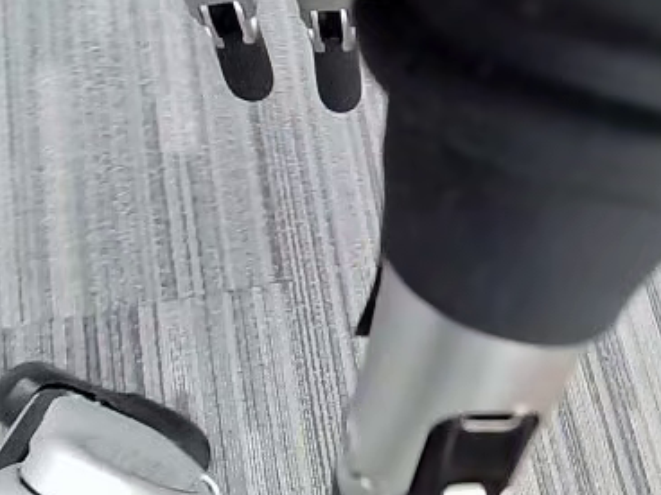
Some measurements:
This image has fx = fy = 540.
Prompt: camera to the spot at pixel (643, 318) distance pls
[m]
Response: around 0.751 m

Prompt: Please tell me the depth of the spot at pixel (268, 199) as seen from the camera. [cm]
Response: around 61.1 cm

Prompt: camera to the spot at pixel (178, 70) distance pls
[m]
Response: around 0.609 m

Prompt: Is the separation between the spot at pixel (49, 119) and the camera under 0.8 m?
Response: yes

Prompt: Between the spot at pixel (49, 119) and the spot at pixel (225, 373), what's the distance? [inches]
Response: around 12.1 in

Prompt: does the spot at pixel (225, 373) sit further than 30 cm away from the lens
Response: yes

